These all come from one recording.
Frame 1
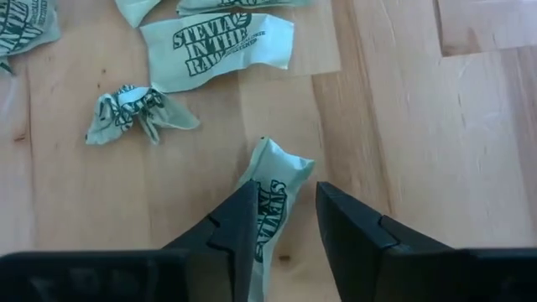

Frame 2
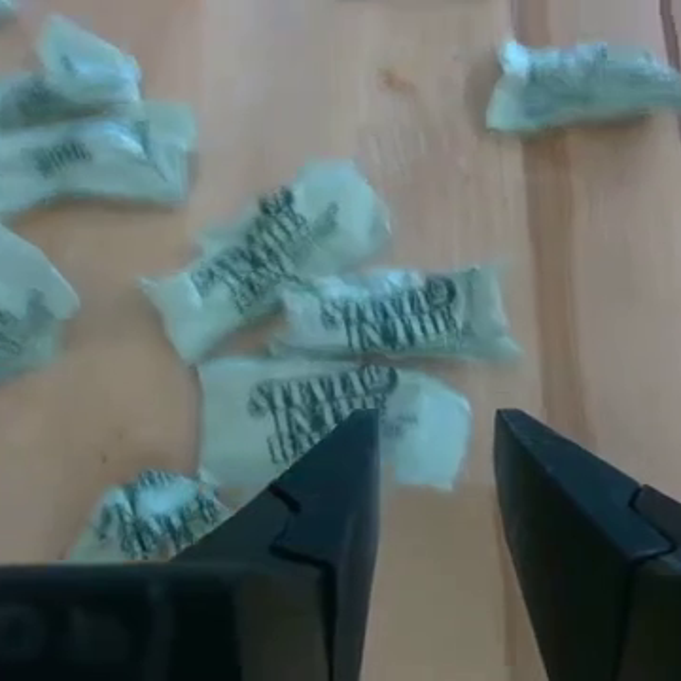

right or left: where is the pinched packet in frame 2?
right
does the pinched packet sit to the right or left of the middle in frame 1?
left
